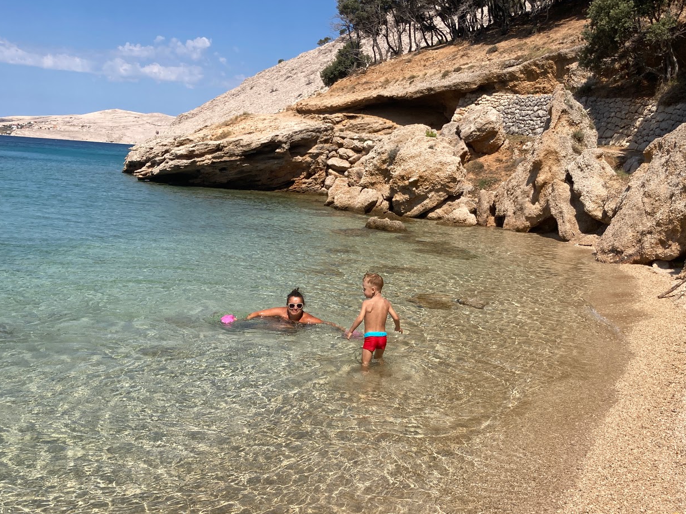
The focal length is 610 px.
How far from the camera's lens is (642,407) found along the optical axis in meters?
6.47

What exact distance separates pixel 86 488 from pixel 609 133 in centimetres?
2601

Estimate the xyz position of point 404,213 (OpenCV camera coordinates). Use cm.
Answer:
(252, -176, 2463)

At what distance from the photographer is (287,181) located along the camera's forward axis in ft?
116

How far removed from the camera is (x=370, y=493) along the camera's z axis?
5.05 m

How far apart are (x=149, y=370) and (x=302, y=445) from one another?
110 inches

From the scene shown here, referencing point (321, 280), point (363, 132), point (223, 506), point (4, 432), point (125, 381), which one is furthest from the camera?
point (363, 132)

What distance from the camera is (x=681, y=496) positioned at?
458cm

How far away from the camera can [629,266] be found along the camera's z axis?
14.1m

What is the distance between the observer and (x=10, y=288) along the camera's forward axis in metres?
11.3

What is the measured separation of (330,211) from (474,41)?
21.1 meters

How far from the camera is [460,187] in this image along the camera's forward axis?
24.3 m

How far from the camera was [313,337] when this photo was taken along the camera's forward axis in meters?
9.17

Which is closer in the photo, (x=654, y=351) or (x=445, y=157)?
(x=654, y=351)

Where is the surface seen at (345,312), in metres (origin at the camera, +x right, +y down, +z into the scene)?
(0.05, 0.98, 10.64)

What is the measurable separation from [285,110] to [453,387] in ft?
109

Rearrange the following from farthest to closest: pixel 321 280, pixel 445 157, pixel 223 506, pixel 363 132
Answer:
pixel 363 132 → pixel 445 157 → pixel 321 280 → pixel 223 506

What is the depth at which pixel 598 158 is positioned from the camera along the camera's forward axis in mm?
20502

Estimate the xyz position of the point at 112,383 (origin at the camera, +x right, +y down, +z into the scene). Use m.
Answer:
(-2.74, 1.51, 7.24)

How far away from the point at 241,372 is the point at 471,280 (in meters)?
6.79

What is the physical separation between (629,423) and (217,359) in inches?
200

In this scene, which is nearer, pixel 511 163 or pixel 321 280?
pixel 321 280

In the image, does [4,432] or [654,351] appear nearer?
[4,432]
